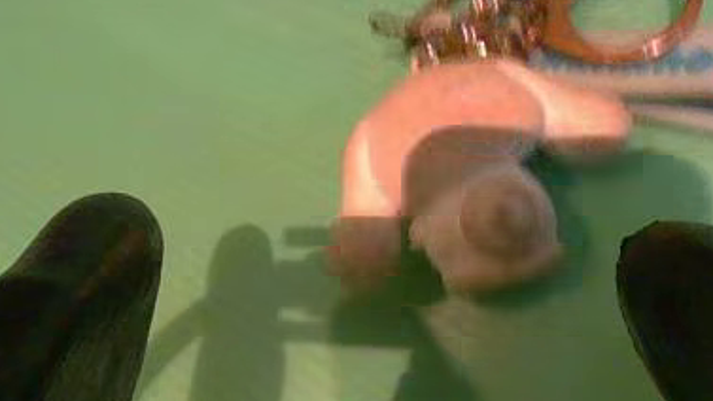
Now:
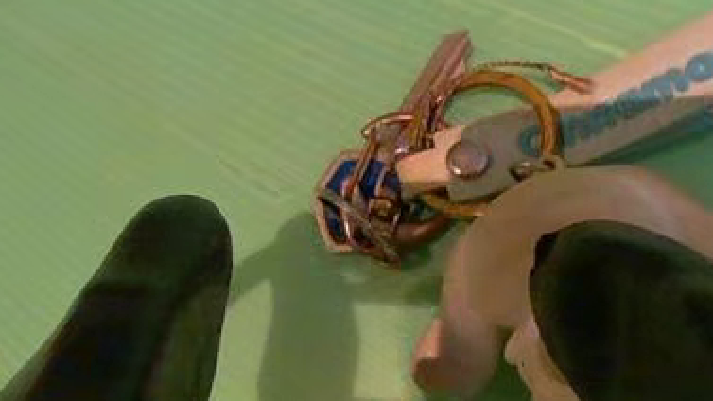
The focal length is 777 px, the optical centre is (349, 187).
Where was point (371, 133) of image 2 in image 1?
moved
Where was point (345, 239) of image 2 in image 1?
moved
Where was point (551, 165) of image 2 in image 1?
moved
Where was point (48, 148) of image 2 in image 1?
[50, 43]
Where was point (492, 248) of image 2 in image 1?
moved
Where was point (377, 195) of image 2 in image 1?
moved
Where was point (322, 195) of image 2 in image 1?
moved
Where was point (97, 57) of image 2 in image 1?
out of view
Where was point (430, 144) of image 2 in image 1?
moved
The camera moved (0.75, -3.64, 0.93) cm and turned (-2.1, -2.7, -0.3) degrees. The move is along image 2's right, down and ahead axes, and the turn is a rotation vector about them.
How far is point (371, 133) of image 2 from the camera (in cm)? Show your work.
In image 1: it moved, so can't triangulate
Depth by eye: about 14.3 cm
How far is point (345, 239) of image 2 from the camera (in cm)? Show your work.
In image 1: it moved, so can't triangulate
Depth by eye: about 14.0 cm
